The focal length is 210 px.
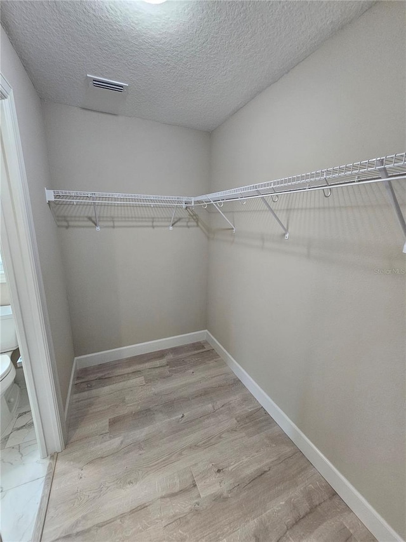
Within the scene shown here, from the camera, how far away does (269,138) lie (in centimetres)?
148

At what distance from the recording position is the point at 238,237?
1.92 metres

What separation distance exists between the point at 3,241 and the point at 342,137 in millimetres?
1761

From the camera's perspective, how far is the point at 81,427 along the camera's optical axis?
1.55 m

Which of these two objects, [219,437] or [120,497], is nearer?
[120,497]

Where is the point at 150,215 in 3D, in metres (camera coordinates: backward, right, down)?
(-2.13, -0.53, -0.55)

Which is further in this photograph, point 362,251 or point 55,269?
point 55,269

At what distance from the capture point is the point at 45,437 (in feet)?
4.38

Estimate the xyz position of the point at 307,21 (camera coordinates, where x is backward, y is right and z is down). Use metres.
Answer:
(-0.99, 0.49, -1.15)

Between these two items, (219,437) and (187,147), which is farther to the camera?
(187,147)

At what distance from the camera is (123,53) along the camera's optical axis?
3.87 ft

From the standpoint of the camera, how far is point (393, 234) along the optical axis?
0.90m

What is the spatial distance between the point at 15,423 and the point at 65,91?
8.00 feet

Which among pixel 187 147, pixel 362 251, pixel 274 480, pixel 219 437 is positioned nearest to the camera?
pixel 362 251

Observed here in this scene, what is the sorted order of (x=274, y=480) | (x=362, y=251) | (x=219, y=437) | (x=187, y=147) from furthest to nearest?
(x=187, y=147) > (x=219, y=437) > (x=274, y=480) > (x=362, y=251)

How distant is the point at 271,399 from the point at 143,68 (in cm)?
244

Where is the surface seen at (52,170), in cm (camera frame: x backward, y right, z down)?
(-175, -123, -82)

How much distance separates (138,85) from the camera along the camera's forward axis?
4.77 ft

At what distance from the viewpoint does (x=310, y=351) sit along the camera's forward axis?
1316 mm

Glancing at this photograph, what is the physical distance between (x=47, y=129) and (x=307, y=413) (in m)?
2.78

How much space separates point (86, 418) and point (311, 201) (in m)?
2.18

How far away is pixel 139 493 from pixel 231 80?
101 inches

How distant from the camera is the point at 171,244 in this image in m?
2.29
